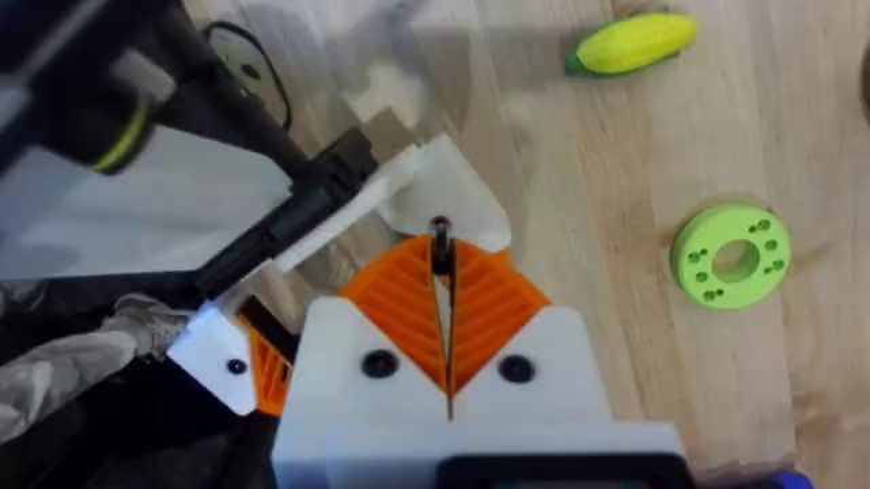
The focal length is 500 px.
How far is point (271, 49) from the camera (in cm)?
36.2
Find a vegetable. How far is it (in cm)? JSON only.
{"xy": [632, 45], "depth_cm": 33.2}
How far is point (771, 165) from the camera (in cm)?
39.0
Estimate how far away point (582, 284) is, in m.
0.426
